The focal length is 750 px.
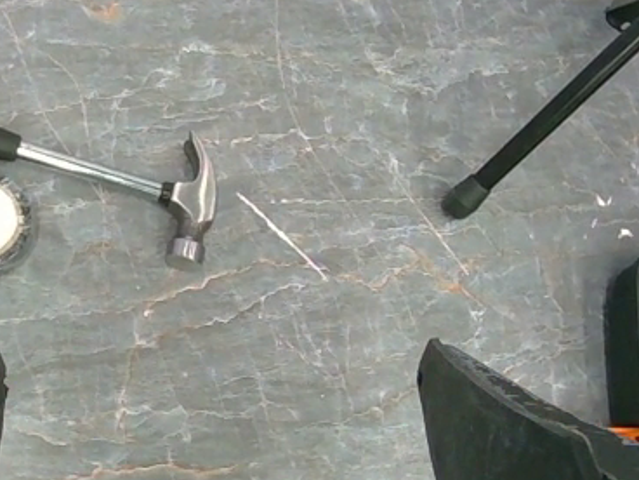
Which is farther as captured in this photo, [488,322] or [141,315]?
[488,322]

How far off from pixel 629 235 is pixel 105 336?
0.337 m

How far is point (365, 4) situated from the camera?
1.639ft

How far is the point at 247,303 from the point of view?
0.399m

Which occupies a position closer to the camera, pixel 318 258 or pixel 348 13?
pixel 318 258

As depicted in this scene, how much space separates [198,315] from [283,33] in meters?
0.189

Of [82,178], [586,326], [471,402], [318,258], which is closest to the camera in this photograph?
[471,402]

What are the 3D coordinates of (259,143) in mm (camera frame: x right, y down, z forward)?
(-36, -55, 437)

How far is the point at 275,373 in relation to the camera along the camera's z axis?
0.391m

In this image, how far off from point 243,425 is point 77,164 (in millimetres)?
160

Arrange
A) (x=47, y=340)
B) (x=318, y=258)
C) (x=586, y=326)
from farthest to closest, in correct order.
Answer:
(x=586, y=326) > (x=318, y=258) > (x=47, y=340)

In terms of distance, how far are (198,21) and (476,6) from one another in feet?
0.646

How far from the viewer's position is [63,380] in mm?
353

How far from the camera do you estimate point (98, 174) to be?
386 mm

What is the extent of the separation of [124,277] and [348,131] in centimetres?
16.5

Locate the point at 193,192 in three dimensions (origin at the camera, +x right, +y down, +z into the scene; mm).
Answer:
(-67, -25, 393)

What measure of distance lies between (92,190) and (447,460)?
11.84 inches

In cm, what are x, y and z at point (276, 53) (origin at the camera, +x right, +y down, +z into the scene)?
(-2.7, -11.3, 46.3)

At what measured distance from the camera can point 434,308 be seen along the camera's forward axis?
438 mm

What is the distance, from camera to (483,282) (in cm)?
45.5

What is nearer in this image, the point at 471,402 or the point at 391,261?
the point at 471,402

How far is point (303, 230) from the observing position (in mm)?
426

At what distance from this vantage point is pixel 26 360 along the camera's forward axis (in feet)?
1.147
